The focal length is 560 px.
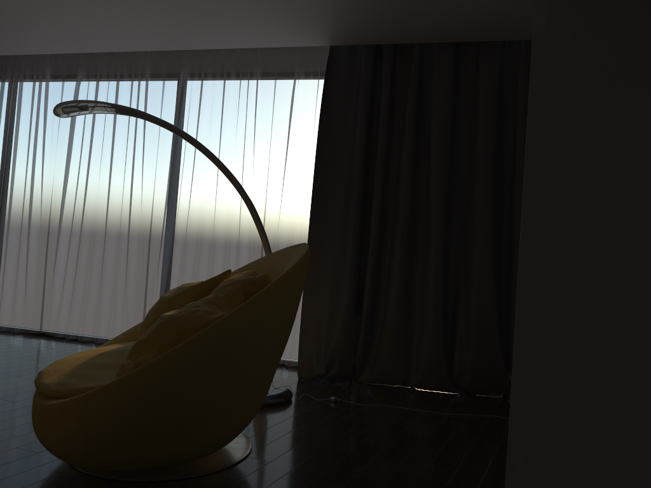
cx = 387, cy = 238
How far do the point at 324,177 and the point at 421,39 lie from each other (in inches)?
48.3

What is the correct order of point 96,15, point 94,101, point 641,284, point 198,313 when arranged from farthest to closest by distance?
point 96,15, point 94,101, point 198,313, point 641,284

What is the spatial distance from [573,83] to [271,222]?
13.9 ft

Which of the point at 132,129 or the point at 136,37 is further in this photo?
the point at 132,129

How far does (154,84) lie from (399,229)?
9.01 feet

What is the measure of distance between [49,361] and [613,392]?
4631 mm

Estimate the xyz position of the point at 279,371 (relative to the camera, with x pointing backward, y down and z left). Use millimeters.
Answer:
(-4448, 1058, 857)

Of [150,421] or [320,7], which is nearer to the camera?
[150,421]

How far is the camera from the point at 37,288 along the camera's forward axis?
5.27m

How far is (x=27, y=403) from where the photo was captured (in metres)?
3.15

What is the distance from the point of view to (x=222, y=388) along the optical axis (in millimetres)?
2065

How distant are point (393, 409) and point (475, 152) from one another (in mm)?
1846

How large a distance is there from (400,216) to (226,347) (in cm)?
225

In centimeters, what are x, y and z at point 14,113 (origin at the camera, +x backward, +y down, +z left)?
(-545, -122, 362)

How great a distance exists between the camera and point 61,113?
3278 millimetres

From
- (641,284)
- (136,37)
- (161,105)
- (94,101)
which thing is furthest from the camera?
(161,105)

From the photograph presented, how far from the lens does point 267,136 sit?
15.7 ft

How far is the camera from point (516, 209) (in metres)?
3.88

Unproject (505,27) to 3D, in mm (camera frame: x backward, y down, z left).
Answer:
(-3621, -1366, -766)

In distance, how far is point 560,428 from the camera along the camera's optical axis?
65 cm

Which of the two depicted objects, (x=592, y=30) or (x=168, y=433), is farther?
(x=168, y=433)

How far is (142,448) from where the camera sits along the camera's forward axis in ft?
6.48

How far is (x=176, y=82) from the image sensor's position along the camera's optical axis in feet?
16.5
